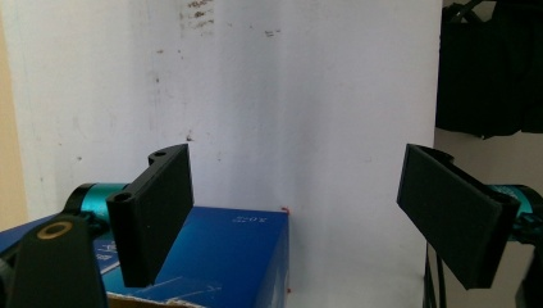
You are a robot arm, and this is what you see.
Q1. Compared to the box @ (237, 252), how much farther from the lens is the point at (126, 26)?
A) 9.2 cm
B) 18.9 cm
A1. A

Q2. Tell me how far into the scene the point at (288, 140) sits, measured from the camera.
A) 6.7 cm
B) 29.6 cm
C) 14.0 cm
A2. B

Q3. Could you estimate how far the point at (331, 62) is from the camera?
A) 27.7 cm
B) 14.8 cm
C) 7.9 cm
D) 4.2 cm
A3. A

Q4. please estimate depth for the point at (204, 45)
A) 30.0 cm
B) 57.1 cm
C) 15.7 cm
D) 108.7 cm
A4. A

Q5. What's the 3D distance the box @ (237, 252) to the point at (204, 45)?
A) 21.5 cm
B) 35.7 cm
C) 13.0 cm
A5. A

